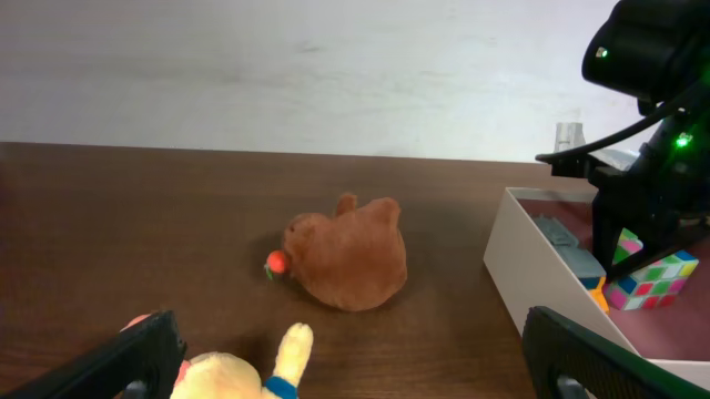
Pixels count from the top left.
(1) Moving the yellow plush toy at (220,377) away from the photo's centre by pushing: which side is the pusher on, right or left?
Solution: Right
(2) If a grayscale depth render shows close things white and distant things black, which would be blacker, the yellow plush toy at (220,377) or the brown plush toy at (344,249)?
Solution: The brown plush toy
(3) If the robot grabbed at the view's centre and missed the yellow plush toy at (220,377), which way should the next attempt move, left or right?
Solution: Left
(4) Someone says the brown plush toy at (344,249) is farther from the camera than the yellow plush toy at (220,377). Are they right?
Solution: Yes
